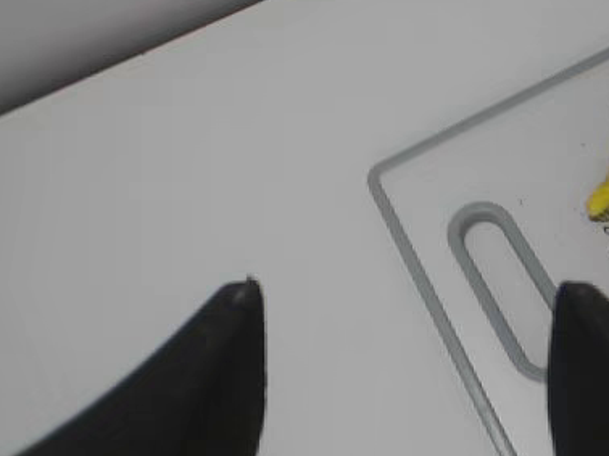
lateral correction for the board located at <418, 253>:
right
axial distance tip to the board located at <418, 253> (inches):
12
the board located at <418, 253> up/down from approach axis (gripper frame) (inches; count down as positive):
6
